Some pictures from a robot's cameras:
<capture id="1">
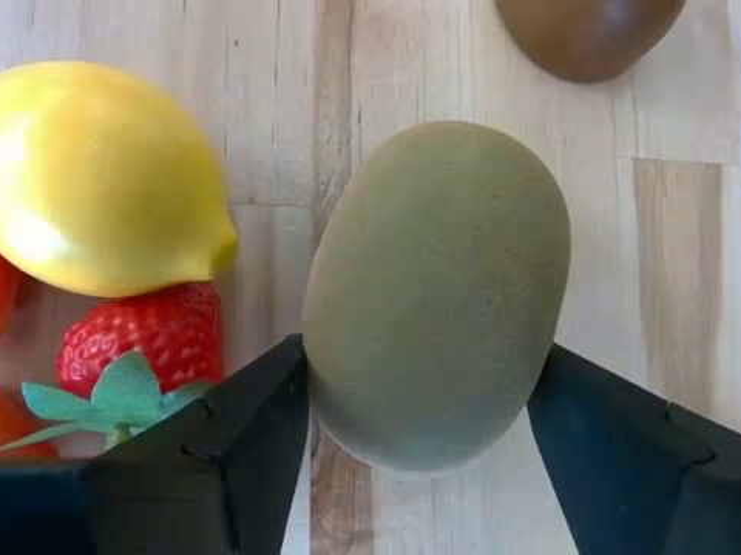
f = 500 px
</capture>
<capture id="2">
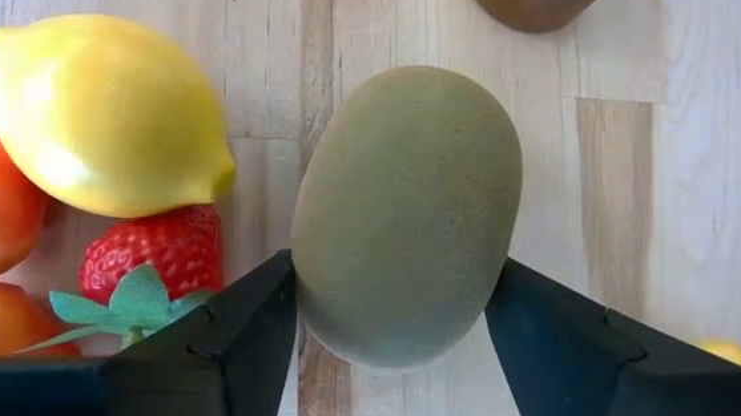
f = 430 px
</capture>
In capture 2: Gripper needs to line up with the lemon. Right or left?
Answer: left
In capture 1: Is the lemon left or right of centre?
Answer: left
